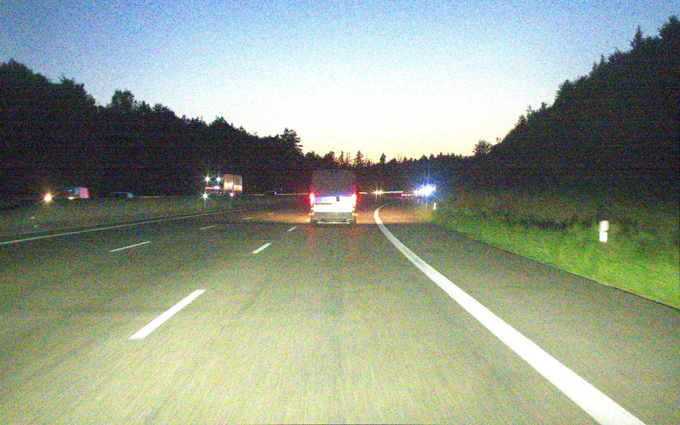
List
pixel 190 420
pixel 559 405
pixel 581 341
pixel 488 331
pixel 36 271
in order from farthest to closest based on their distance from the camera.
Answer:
1. pixel 36 271
2. pixel 488 331
3. pixel 581 341
4. pixel 559 405
5. pixel 190 420

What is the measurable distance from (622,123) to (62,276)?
50.2m

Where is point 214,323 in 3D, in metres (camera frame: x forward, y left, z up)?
(13.97, 1.42, -1.32)

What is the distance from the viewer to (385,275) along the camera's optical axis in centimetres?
2252

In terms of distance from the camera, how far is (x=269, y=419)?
8199 millimetres

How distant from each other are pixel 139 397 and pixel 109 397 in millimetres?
225

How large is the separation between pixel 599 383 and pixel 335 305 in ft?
22.4

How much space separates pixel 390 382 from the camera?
9.84m

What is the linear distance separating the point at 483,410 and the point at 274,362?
2.80 metres

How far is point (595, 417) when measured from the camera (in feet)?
27.3

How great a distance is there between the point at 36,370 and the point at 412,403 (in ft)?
11.2

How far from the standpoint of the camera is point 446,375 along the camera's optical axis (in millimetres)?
10359

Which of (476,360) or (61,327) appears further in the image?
(61,327)

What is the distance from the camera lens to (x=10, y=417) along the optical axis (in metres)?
8.21

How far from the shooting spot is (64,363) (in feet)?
35.4

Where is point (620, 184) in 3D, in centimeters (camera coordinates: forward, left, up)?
(4256, -991, 83)

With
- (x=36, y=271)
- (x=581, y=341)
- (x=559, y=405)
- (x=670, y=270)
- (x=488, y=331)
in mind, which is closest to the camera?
(x=559, y=405)

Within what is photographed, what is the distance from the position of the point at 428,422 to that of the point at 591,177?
47.4 metres

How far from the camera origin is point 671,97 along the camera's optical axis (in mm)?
57905

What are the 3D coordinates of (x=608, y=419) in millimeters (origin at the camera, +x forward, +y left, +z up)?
(8353, -1867, -1444)

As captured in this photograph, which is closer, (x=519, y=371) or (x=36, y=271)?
(x=519, y=371)

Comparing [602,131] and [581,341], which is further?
[602,131]

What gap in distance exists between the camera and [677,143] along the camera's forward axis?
4363cm
